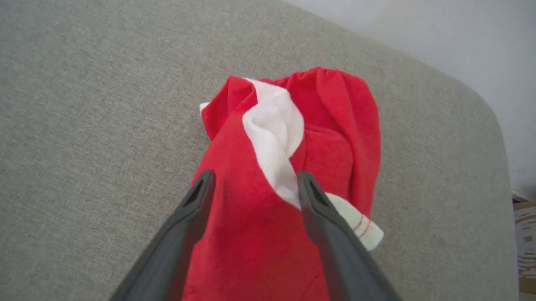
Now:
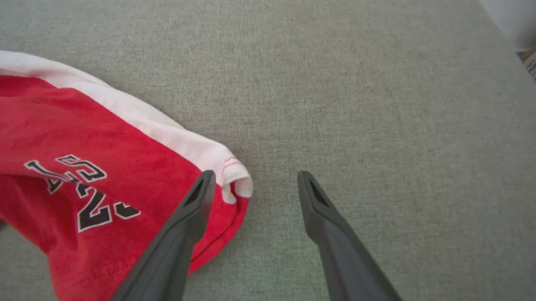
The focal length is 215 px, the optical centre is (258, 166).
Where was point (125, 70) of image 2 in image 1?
[183, 154]
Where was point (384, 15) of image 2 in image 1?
[425, 183]
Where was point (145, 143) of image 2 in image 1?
hidden
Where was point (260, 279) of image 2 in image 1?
out of view
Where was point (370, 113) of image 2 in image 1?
hidden
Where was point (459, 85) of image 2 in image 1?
[456, 283]
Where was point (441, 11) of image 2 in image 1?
[473, 194]
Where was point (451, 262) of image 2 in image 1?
out of view
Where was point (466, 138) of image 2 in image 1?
out of view
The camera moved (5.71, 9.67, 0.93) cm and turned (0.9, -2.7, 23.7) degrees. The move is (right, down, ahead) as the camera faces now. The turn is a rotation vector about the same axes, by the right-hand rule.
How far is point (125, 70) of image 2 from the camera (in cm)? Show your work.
In image 1: (183, 154)
Lens distortion: small
With the camera's turn undone = (183, 154) rotated by (-0.9, 2.7, -23.7) degrees = (196, 186)
Shift in y = 186 − 70 = 116 px
Pixels from centre = 186 − 166 = 20 px
Depth = (focal length × move down − pixels from centre × move ahead) / shift = (215 × 9.67 − 20 × 0.93) / 116 = (2079.05 − 18.6) / 116 = 2060.45 / 116 = 17.8 cm
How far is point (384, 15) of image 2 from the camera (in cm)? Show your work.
In image 1: (425, 183)
Lens distortion: small
With the camera's turn undone = (425, 183) rotated by (-0.9, 2.7, -23.7) degrees = (434, 114)
Shift in y = 114 − 15 = 99 px
Pixels from centre = 114 − 166 = -52 px
Depth = (focal length × move down − pixels from centre × move ahead) / shift = (215 × 9.67 − (-52) × 0.93) / 99 = (2079.05 − (-48.36)) / 99 = 2127.41 / 99 = 21.5 cm
